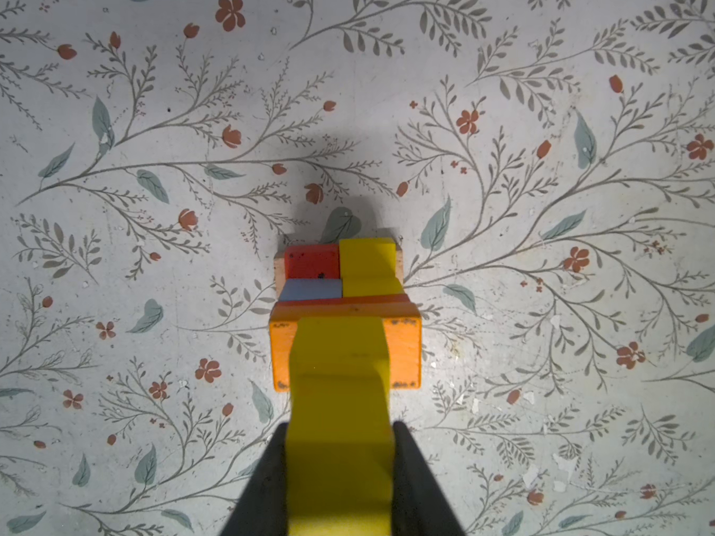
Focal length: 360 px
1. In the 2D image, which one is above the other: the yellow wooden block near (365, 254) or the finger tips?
the yellow wooden block near (365, 254)
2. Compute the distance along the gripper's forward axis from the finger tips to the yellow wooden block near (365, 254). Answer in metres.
0.105 metres
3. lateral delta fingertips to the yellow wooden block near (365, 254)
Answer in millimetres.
right by 15 millimetres
